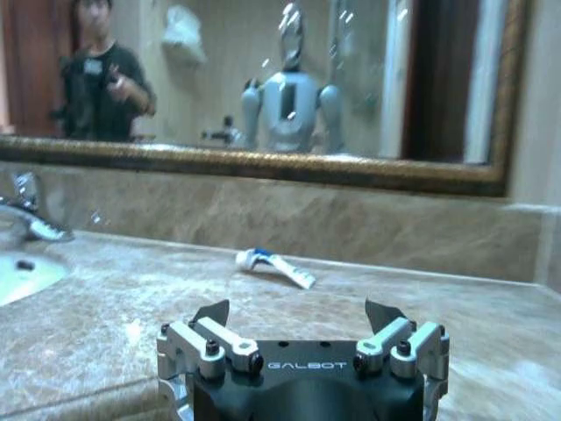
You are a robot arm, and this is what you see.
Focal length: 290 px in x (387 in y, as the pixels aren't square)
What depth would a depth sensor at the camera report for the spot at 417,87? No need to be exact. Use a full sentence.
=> Along the camera's viewing axis, the spot at 417,87 is 157cm out.
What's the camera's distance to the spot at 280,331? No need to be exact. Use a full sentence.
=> From where the picture was taken, the spot at 280,331 is about 38cm away.
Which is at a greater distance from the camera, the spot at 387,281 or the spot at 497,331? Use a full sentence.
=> In this photo, of the spot at 387,281 and the spot at 497,331, the more distant one is the spot at 387,281.
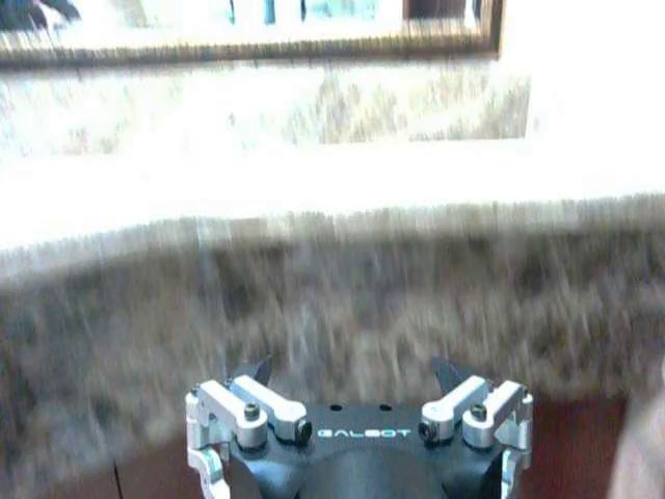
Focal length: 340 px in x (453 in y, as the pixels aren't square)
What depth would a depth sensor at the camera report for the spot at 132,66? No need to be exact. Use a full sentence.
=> Along the camera's viewing axis, the spot at 132,66 is 56cm out.
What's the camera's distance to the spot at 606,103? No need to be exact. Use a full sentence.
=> From where the picture was taken, the spot at 606,103 is about 52cm away.
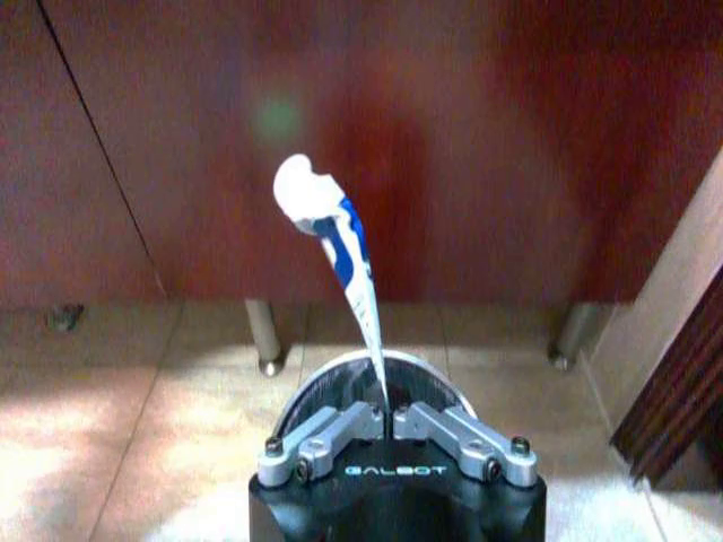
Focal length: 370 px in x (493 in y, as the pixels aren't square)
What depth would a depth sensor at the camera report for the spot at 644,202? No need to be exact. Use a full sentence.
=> Along the camera's viewing axis, the spot at 644,202 is 49cm out.
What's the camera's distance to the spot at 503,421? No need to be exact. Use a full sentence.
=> From where the picture was taken, the spot at 503,421 is about 67cm away.
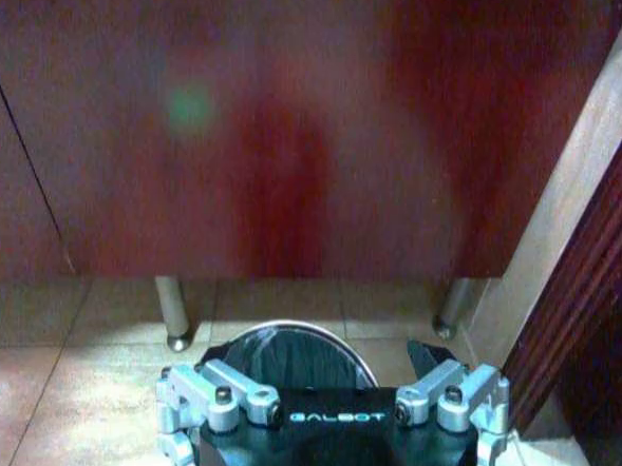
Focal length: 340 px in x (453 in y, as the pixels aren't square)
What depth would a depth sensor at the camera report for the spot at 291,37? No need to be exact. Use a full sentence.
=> Along the camera's viewing axis, the spot at 291,37 is 41cm out.
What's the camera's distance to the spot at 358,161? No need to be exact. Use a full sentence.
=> From where the picture was taken, the spot at 358,161 is about 50cm away.
